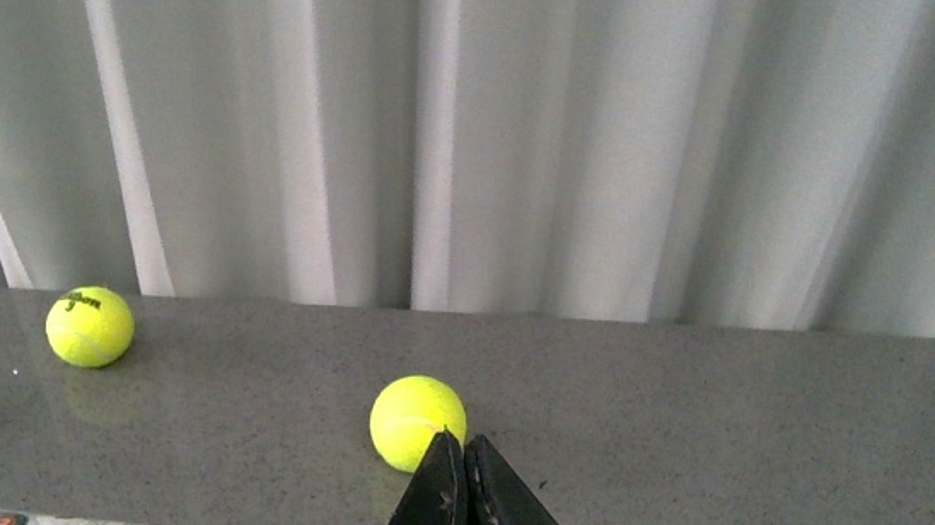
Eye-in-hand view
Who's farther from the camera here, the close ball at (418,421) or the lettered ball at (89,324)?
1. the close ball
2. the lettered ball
2.
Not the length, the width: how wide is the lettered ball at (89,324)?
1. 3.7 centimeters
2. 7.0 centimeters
2.
